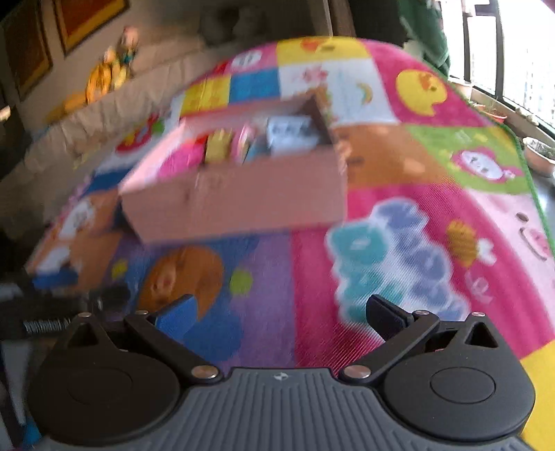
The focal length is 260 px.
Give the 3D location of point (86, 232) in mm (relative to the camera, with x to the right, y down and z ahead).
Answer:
(-273, -2, 290)

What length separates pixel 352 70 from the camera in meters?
0.425

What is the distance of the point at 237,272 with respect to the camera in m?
0.196

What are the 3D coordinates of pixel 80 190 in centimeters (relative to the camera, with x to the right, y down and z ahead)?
(-39.8, -8.7, 39.8)

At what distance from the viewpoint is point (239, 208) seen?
0.204m

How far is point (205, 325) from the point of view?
0.165 meters

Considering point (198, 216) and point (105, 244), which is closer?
point (198, 216)

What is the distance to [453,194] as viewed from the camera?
0.222m

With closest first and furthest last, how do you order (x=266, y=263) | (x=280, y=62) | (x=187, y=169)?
(x=266, y=263)
(x=187, y=169)
(x=280, y=62)

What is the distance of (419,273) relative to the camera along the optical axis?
163mm

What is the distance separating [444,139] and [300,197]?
0.309 meters

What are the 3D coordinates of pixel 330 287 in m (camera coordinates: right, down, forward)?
(0.034, 0.036, 0.171)

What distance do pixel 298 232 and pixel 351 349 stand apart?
0.359 ft

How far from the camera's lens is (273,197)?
197mm

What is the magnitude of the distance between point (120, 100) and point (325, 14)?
1.189 m

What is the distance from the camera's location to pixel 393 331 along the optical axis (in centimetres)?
9.9

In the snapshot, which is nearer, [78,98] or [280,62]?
[280,62]

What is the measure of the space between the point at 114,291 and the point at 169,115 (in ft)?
1.321

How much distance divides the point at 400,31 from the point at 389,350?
4.040 feet

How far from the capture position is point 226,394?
4.6 centimetres

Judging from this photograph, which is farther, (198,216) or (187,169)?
(187,169)

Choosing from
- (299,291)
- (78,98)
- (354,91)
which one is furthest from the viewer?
(78,98)

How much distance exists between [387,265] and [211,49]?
1279 millimetres
